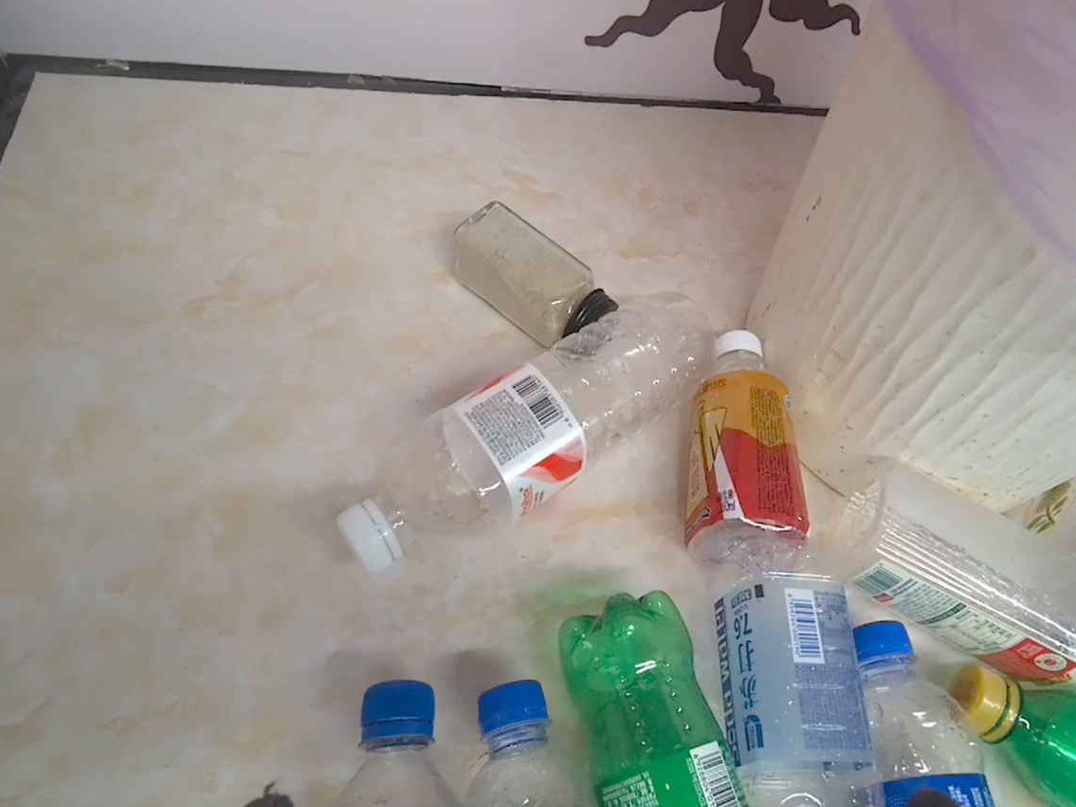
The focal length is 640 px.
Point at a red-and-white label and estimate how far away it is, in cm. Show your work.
Pixel: (516, 413)
Edge pixels: (495, 380), (557, 490)
Apparent span = sqrt((557 - 495)^2 + (490 - 380)^2) = 126 px
True span ≈ 6.0 cm
Distance = focal length * true span / apparent span = 640 * 6.0 / 126 = 30.5 cm
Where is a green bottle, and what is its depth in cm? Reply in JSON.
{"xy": [667, 789], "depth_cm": 24.8}
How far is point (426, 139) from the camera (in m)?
0.477
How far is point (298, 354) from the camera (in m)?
0.377
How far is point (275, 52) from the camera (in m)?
0.497
